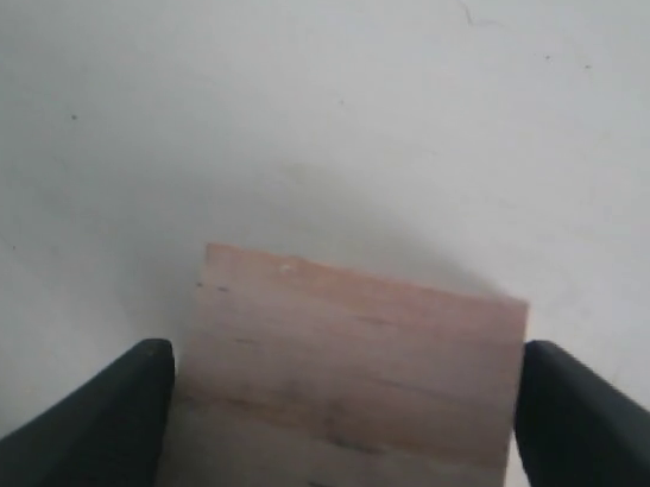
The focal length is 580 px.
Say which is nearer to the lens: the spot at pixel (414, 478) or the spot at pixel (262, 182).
the spot at pixel (414, 478)
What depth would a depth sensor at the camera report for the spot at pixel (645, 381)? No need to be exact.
140 mm
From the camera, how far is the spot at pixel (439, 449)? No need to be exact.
100 mm
